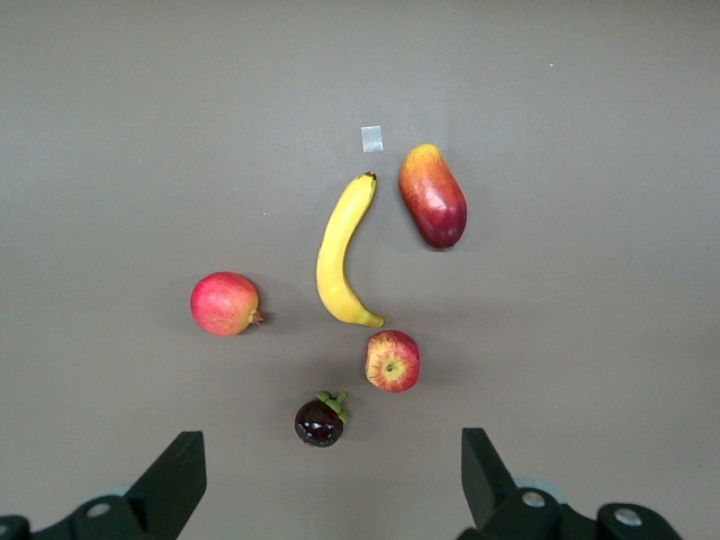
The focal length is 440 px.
Question: Laying a cloth over one half of the frame, right or left, which half leaves the pomegranate uncovered?
Answer: right

Question: If a sheet slid horizontally across the camera's lens and covered the pomegranate before the red-yellow mango, which side did it come in from, right or left?
Answer: left

Question: Which way in the image should the dark mangosteen be dragged so it ends up nearer the red-yellow mango, right or left?
Answer: right

Question: Which way, right or left, should a helper shove the dark mangosteen, as seen by the camera, so the gap between it and the gripper shrinks?
Answer: right

